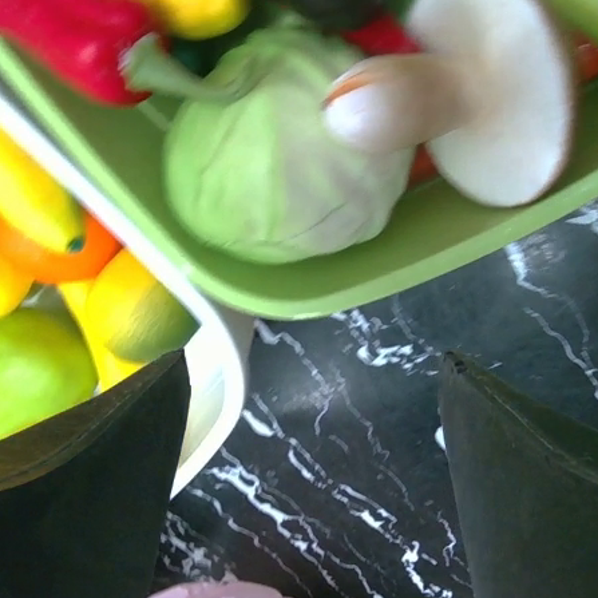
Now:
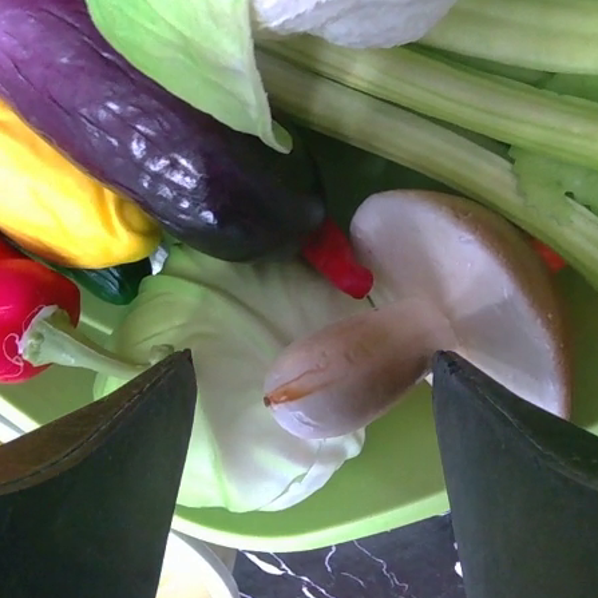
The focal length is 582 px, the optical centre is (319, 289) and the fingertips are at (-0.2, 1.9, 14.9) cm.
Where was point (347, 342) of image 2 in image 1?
[398, 61]
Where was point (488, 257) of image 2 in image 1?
[522, 12]
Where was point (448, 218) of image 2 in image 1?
out of view
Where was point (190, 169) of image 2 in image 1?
out of view
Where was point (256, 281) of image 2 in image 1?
[323, 48]
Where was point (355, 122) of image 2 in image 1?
out of view
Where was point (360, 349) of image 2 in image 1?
[408, 67]
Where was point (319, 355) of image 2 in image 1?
[378, 68]
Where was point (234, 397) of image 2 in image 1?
[297, 119]
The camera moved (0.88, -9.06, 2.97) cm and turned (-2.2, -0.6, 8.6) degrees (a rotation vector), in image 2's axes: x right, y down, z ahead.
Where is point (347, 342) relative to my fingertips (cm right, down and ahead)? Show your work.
In image 1: (398, 61)
Lens distortion: small
Corrected for the turn = (398, 61) rotated by (2.2, 0.6, -8.6) degrees = (368, 25)
Shift in y = 25 - 342 = -317 px
Pixels from centre = 25 - 289 = -264 px
Depth = (focal length * move down - pixels from centre * move ahead) / shift = (582 * (-9.06) - (-264) * 2.97) / (-317) = (-5272.92 - (-784.08)) / (-317) = -4488.84 / (-317) = 14.2 cm
Right of the camera = (x - centre x) * depth / focal length = (347 - 319) * 14.2 / 582 = 0.7 cm
Down from the camera = (y - centre y) * depth / focal length = (342 - 289) * 14.2 / 582 = 1.3 cm
Offset = (right, down, depth) - fingertips = (0.7, 1.3, 14.2) - (-0.2, 1.9, 14.9) = (0.9, -0.6, -0.7) cm
Between the fingers? yes
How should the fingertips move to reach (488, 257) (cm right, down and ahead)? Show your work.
In image 1: (522, 12)
Lens distortion: small
Corrected for the turn = (522, 12) rotated by (2.2, 0.6, -8.6) degrees = (487, -45)
Shift in y = -45 - 257 = -302 px
Pixels from centre = -45 - 289 = -334 px
Depth = (focal length * move down - pixels from centre * move ahead) / shift = (582 * (-9.06) - (-334) * 2.97) / (-302) = (-5272.92 - (-991.98)) / (-302) = -4280.94 / (-302) = 14.2 cm
Right of the camera = (x - centre x) * depth / focal length = (488 - 319) * 14.2 / 582 = 4.1 cm
Down from the camera = (y - centre y) * depth / focal length = (257 - 289) * 14.2 / 582 = -0.8 cm
Offset = (right, down, depth) - fingertips = (4.1, -0.8, 14.2) - (-0.2, 1.9, 14.9) = (4.3, -2.7, -0.7) cm
Between the fingers? no
